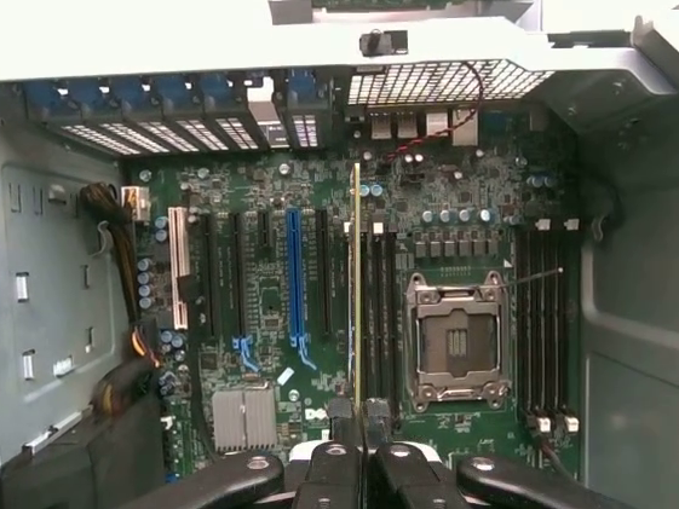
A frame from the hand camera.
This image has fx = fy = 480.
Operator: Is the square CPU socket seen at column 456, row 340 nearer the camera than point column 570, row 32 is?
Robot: no
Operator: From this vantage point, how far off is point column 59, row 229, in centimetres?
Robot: That's 26.0 centimetres.
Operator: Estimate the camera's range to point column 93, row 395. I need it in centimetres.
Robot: Its depth is about 28.3 centimetres.
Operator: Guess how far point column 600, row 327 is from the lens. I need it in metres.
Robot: I'd estimate 0.332 metres.
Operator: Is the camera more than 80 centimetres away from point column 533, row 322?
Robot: no
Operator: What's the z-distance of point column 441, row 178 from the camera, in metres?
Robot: Close to 0.348 metres.
